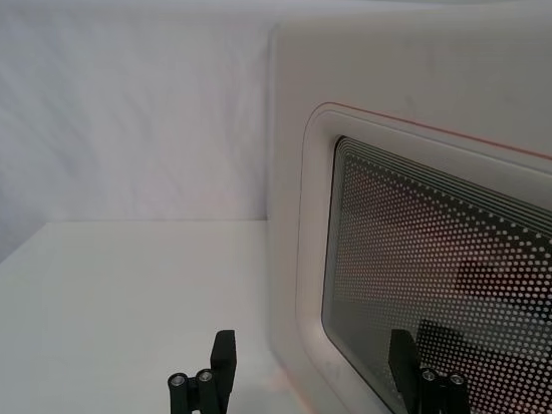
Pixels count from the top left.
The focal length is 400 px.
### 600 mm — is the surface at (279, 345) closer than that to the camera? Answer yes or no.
Yes

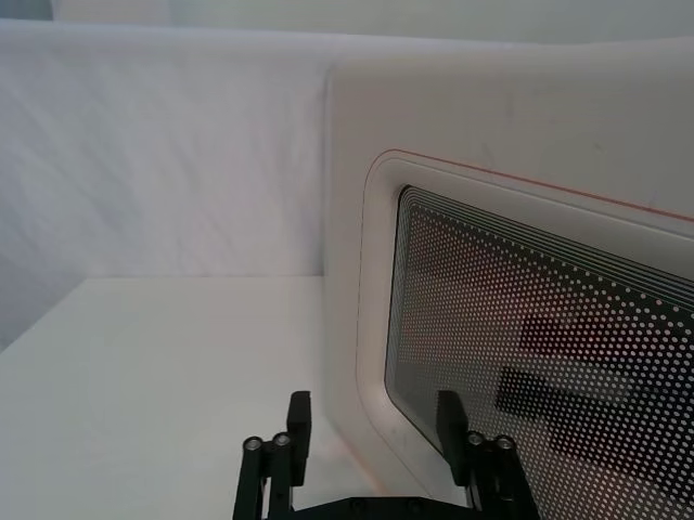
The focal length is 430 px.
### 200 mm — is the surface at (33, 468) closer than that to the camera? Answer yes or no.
No

